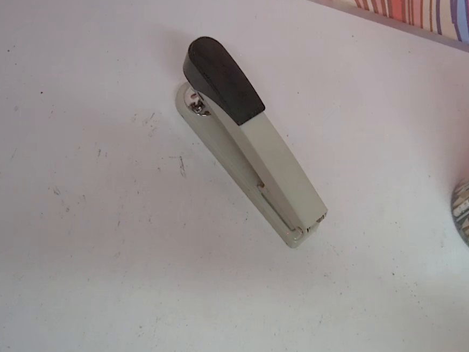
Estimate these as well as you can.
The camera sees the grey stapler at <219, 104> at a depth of 24.2 cm.
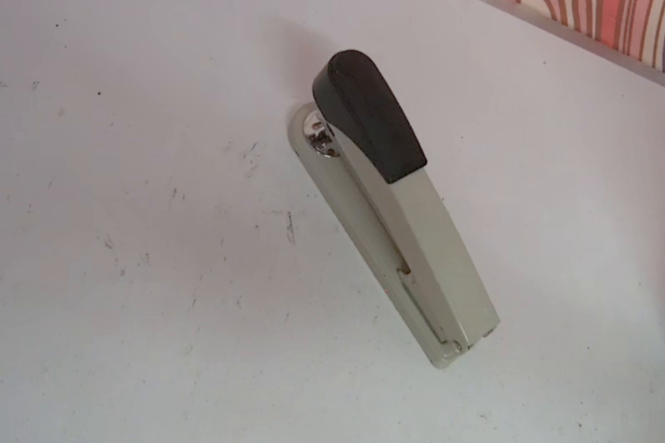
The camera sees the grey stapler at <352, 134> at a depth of 26.2 cm.
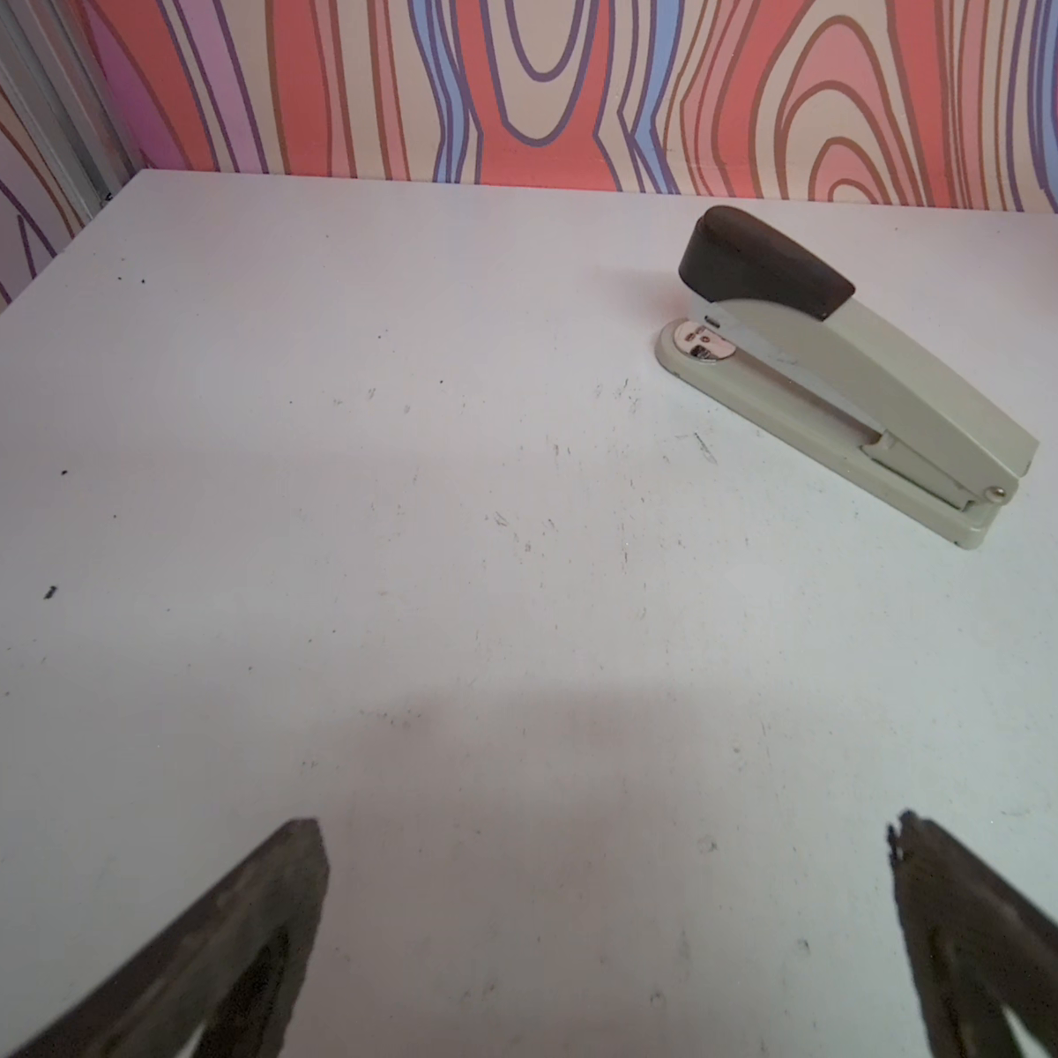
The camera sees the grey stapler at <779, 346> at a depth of 22.3 cm.
